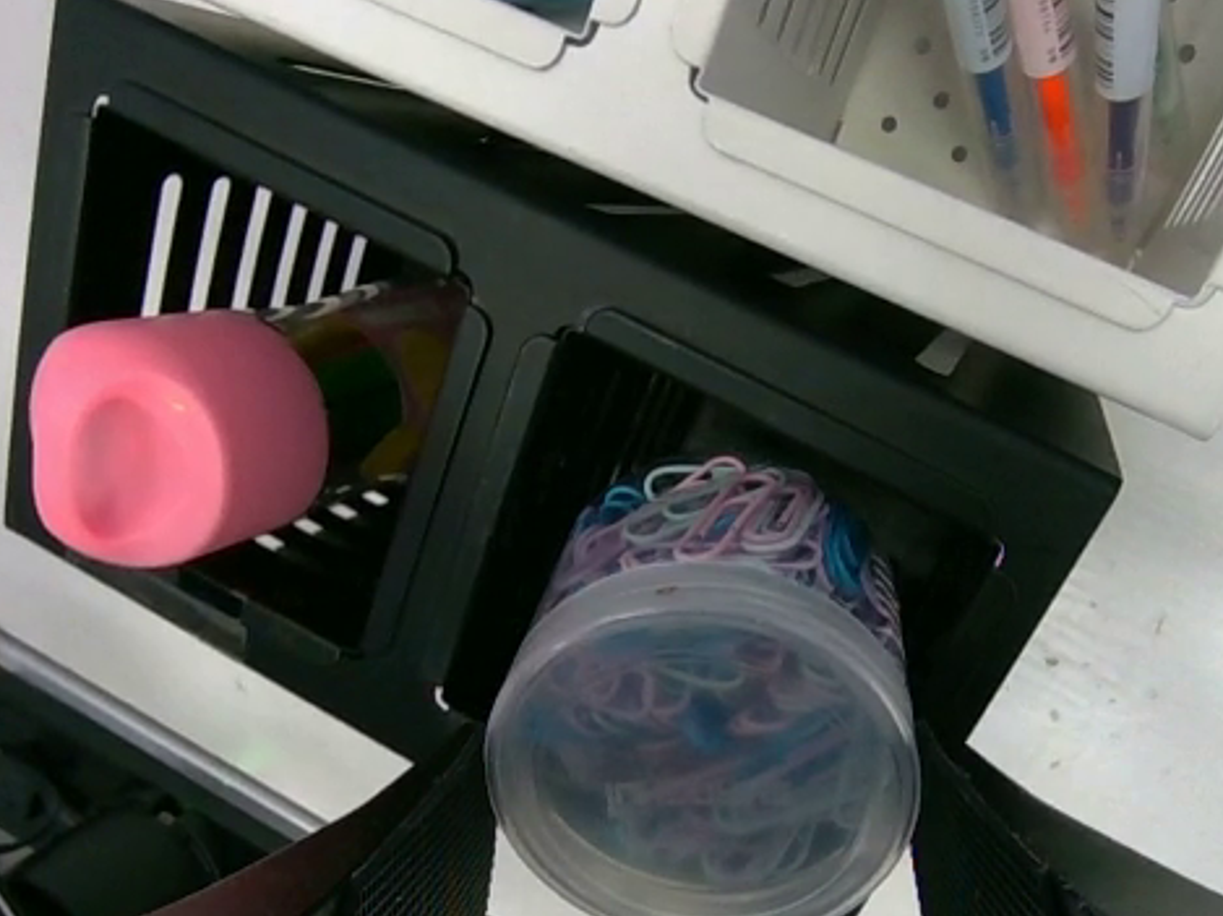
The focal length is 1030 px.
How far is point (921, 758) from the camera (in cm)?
12.9
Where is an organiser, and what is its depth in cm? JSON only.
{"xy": [731, 66], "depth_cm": 14.3}
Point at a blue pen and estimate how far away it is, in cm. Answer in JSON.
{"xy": [981, 16], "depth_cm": 16.4}
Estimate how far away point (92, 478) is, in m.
0.16
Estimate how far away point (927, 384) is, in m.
0.15
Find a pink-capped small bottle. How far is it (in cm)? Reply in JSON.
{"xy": [191, 431], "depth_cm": 16.1}
